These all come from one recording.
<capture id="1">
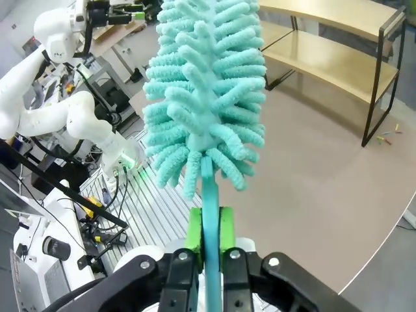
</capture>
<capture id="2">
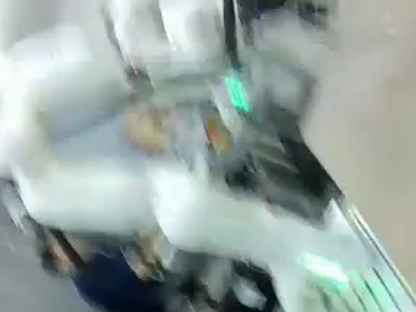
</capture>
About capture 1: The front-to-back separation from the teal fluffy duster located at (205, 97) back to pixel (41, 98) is 84.8 inches.
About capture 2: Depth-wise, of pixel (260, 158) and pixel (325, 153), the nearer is pixel (325, 153).
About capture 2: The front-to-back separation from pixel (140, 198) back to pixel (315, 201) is 67.7 inches.
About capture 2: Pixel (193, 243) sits 36.1 inches from the camera.
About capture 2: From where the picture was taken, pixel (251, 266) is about 99.6 inches away.
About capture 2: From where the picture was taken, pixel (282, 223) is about 38.3 inches away.
